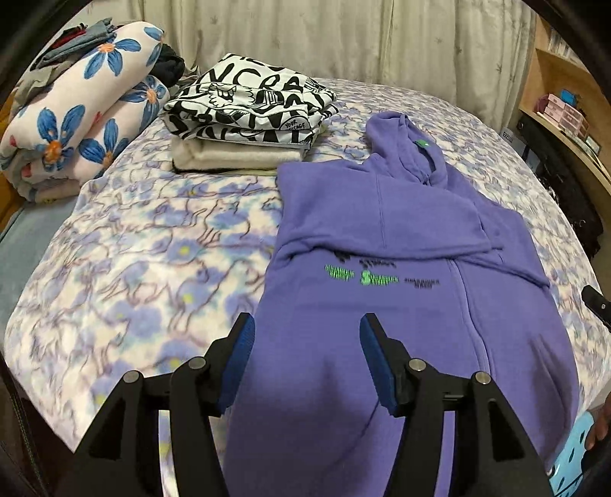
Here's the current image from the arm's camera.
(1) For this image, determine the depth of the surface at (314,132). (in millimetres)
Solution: The camera is 354 mm from the surface at (314,132).
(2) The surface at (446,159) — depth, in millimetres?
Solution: Somewhere near 483 mm.
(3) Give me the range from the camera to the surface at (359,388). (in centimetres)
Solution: Its depth is about 17.7 cm.
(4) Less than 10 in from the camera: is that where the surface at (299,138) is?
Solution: No.
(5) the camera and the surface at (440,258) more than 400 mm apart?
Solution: No.
